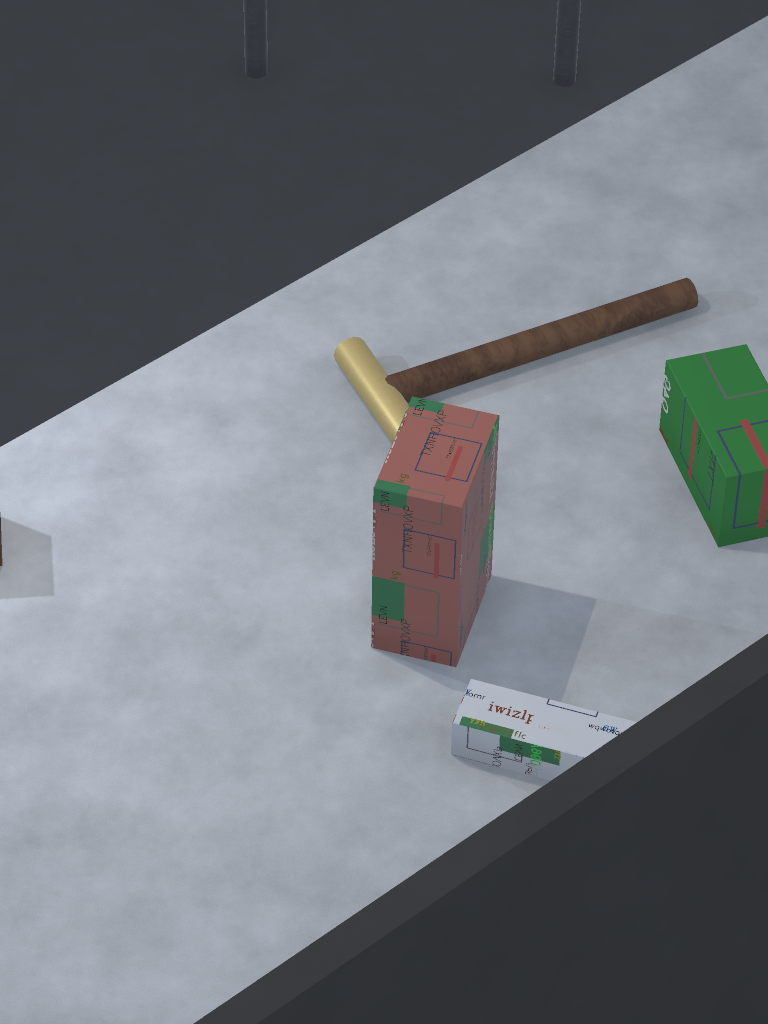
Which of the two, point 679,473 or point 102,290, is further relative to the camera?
point 102,290

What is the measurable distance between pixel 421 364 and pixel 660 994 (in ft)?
2.559

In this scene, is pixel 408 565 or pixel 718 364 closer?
pixel 408 565

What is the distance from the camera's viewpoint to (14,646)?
246.4 cm

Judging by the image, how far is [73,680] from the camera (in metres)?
2.442

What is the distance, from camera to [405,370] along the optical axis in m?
2.634

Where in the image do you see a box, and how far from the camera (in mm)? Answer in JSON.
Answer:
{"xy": [720, 438], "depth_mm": 2513}

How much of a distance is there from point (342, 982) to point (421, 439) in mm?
734

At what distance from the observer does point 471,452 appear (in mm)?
2372

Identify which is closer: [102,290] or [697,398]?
[697,398]

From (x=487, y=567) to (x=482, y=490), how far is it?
10.9cm

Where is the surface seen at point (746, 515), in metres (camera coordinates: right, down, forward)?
(0.266, 0.003, 2.523)

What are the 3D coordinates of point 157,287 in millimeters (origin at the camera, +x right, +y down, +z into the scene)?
(-261, -259, 3957)

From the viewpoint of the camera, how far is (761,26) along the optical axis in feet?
9.753

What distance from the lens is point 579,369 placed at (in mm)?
2671

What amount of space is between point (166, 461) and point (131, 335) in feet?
4.333

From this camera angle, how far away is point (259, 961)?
227.3 cm

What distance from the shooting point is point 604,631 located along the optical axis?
2481mm
